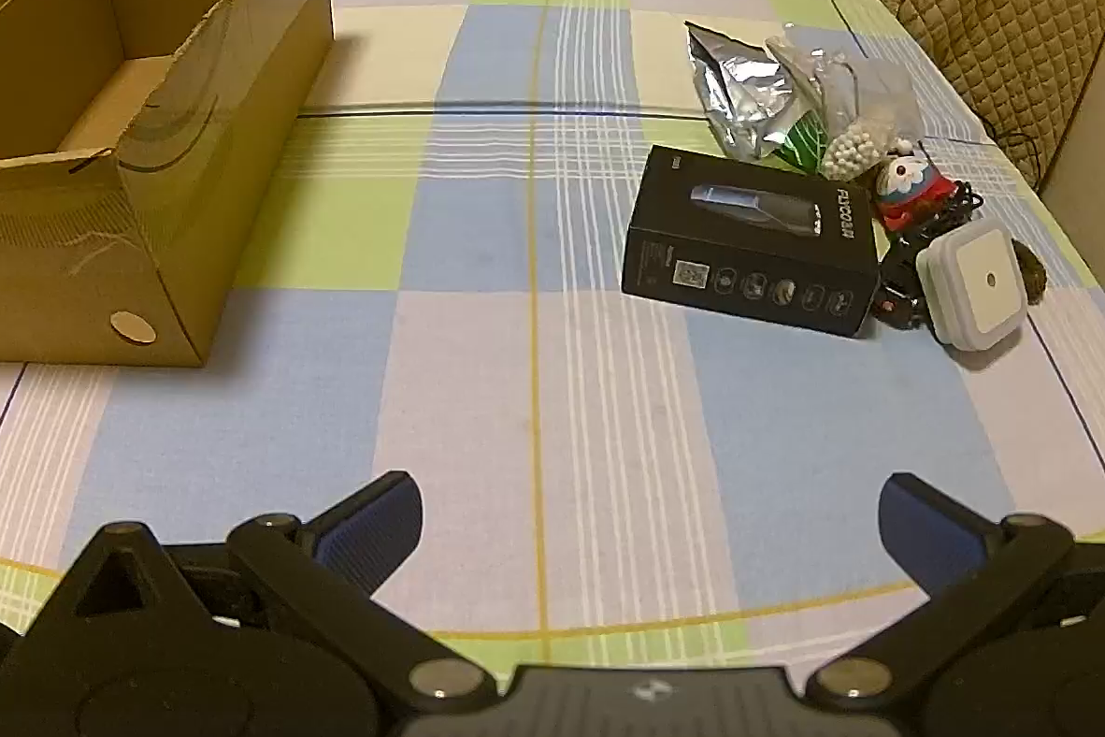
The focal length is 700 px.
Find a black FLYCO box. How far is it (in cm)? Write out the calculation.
Position in the image: (731, 238)
Opposite edges: (632, 217), (877, 266)
Size in pixels = sqrt((877 - 632)**2 + (266 - 217)**2) = 250 px
True size ~ 12.4 cm
Depth = focal length * true size / size in pixels = 700 * 12.4 / 250 = 34.7 cm
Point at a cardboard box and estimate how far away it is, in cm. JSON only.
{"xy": [108, 128], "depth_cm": 40.0}
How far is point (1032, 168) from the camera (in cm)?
102.3
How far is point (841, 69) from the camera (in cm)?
46.3
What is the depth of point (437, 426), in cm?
29.4
